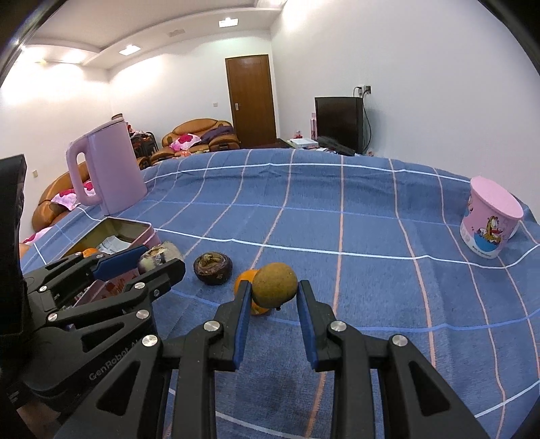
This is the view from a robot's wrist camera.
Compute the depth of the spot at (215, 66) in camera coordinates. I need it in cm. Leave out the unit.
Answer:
299.4
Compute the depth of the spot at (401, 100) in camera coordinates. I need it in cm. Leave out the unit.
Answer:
90.7
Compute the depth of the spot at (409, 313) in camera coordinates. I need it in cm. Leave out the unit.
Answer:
14.2
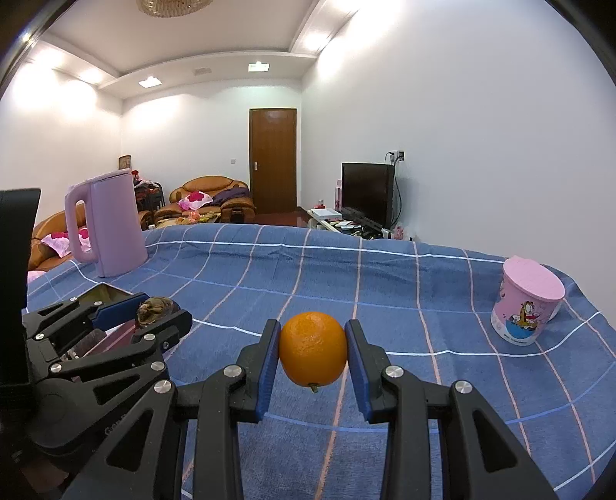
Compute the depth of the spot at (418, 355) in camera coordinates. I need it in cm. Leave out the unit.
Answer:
21.2
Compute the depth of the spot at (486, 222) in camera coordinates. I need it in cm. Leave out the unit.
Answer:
87.5
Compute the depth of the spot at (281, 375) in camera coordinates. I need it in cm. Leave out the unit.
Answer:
19.9
